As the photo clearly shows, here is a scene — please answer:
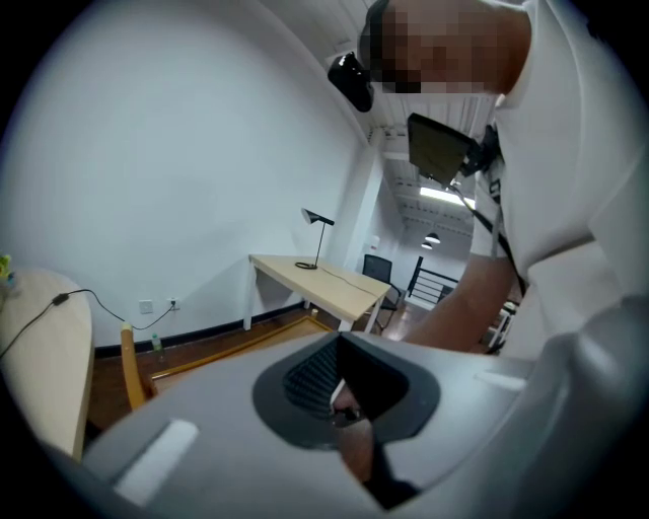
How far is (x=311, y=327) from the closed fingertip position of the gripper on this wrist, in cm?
59.1

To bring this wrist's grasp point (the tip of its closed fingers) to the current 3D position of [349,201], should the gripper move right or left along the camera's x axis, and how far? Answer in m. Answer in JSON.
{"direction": "right", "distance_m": 0.313}

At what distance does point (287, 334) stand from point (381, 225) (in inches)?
147.90

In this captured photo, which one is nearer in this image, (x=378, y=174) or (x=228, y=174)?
(x=228, y=174)

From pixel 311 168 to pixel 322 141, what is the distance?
34.6cm

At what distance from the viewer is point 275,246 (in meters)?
1.336

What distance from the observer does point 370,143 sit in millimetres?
1910

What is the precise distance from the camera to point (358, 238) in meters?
2.212

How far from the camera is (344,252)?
81.29 inches

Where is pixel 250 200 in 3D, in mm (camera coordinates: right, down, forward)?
(-552, -410, 1018)

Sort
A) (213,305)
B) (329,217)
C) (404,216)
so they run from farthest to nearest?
1. (404,216)
2. (329,217)
3. (213,305)

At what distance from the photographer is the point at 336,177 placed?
1723 millimetres

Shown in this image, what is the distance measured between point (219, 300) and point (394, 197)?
458.5 centimetres

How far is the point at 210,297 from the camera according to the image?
3.128ft

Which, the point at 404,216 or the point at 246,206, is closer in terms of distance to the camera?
the point at 246,206

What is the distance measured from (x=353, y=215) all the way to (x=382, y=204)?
182.3 cm

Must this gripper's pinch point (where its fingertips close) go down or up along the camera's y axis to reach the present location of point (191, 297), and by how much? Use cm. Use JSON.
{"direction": "down", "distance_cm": 23.4}

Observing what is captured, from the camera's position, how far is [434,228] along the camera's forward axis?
467.8 cm

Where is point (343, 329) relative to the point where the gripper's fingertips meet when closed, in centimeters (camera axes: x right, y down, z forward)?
(7.7, 31.8, 60.7)

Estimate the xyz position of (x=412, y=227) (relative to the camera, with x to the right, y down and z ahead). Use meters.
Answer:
(3.091, -1.024, 5.028)

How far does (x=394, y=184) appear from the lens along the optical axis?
364.4 centimetres

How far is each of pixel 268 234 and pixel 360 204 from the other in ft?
4.305

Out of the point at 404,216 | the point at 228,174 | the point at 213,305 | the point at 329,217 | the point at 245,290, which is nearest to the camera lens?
the point at 228,174

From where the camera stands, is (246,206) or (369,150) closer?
(246,206)

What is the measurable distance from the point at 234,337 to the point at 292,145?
1.711 meters

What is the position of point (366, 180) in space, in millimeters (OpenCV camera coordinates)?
(553, -1032, 1936)

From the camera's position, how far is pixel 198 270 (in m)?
0.843
